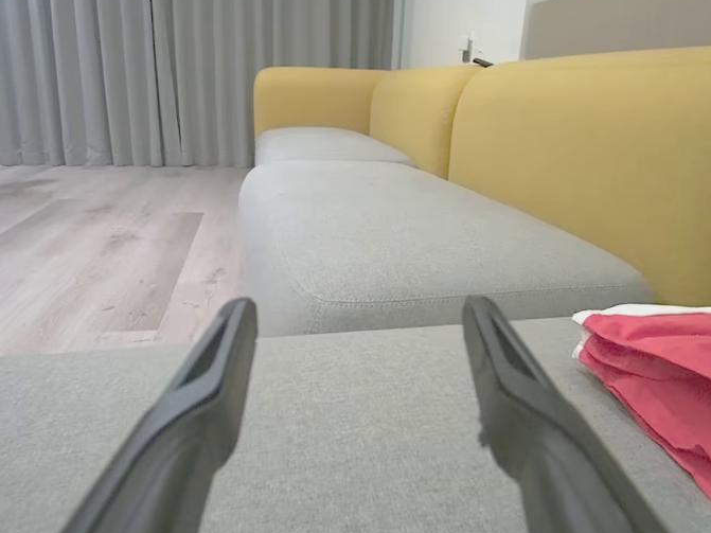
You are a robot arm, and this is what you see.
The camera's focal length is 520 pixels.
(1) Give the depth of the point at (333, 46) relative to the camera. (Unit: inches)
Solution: The depth is 139.4 inches.
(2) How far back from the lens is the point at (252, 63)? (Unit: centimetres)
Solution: I'd estimate 346.8 centimetres.
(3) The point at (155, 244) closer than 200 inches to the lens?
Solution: yes
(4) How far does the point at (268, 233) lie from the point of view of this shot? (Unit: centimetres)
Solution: Roughly 93.5 centimetres.
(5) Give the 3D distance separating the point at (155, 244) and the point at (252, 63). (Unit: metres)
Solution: Roughly 2.025 metres.
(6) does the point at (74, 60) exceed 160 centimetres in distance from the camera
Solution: yes
